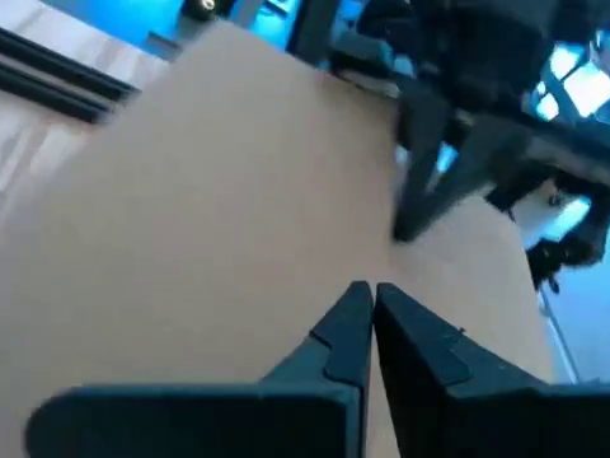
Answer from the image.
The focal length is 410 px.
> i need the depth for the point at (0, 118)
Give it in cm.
The point at (0, 118) sits about 45.4 centimetres away.
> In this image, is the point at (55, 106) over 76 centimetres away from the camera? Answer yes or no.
No.
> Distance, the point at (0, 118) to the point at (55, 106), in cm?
Roughly 5.6 centimetres in a straight line.
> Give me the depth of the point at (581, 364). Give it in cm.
About 213.2 centimetres from the camera.
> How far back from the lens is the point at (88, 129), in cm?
The camera is 50.1 centimetres from the point at (88, 129).
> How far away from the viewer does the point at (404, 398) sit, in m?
Roughly 0.076 metres.
